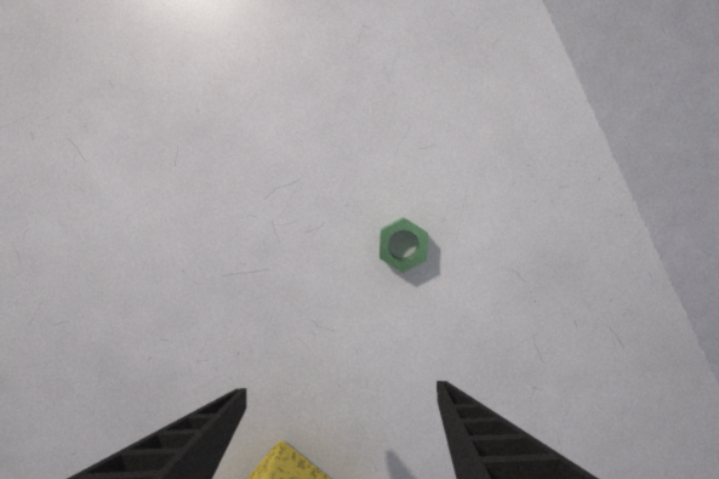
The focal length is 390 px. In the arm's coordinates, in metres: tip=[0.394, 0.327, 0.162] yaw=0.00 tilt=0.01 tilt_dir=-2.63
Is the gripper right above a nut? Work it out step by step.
Nut: pixel (410, 258)
Where the gripper would land: (356, 318)
Gap right in the image ~ 0.031 m
Gap up in the image ~ 0.035 m
Image right, in the arm's axes = (cos(yaw), sin(yaw)) = (cos(0.00), sin(0.00)) = (1.000, 0.000)
Image up, in the arm's axes = (-sin(yaw), cos(yaw)) = (0.000, 1.000)
Move = gap right * image right + gap up * image up = 0.031 * (1.000, 0.000) + 0.035 * (0.000, 1.000) = (0.031, 0.035) m
New position = tip + move = (0.394, 0.327) + (0.031, 0.035) = (0.425, 0.362) m
Length of the move = sqrt(0.031**2 + 0.035**2) = 0.047 m
Lined up (within 0.02 m)? 0.047 >= 0.02, so no
